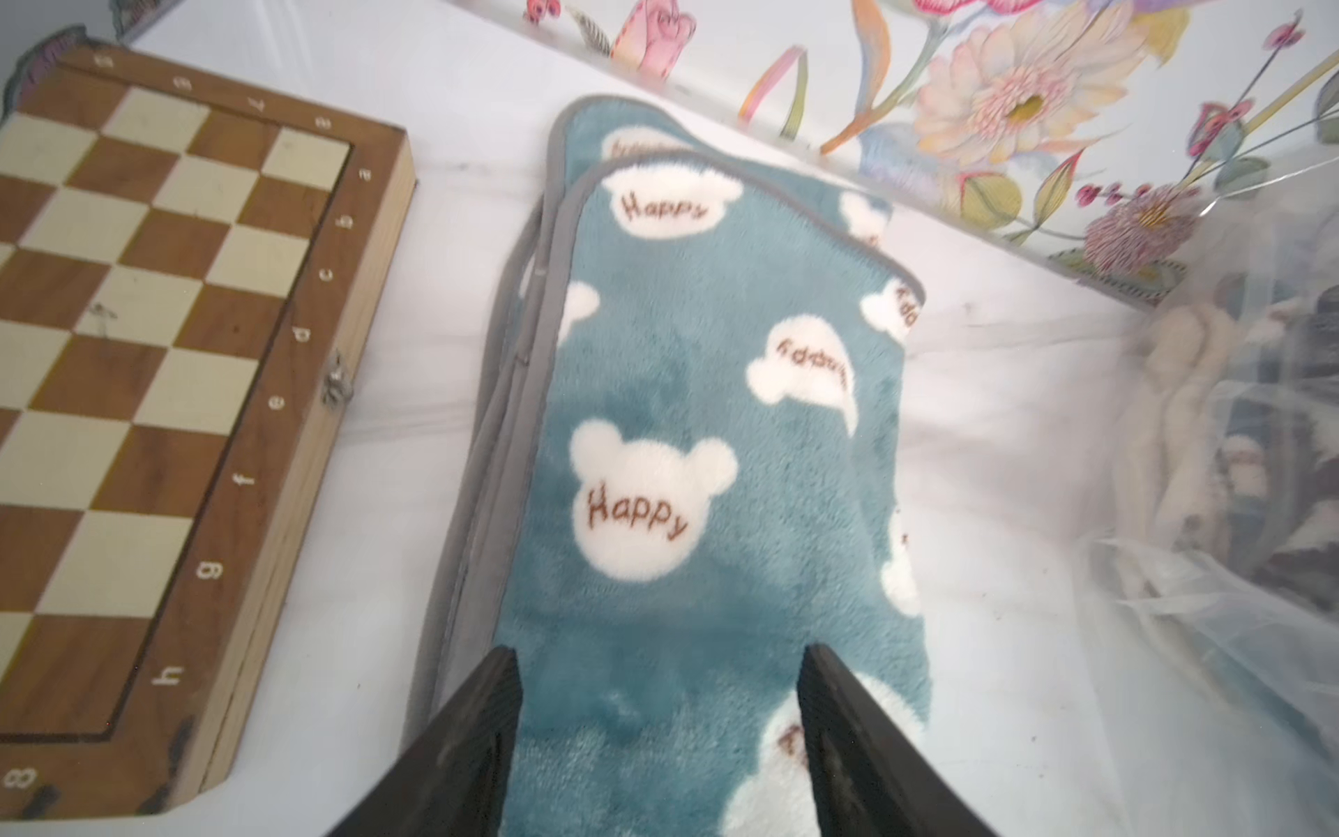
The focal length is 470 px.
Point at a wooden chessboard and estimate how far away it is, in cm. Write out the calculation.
Position in the image: (202, 201)
Edge pixels: (207, 74), (207, 787)
Size in pixels = 787 - 74 = 713 px
True size ≈ 24.6 cm
Depth = focal length * true size / size in pixels = 470 * 24.6 / 713 = 16.2 cm
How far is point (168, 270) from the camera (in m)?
0.165
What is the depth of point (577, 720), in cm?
15.0
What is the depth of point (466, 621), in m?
0.150
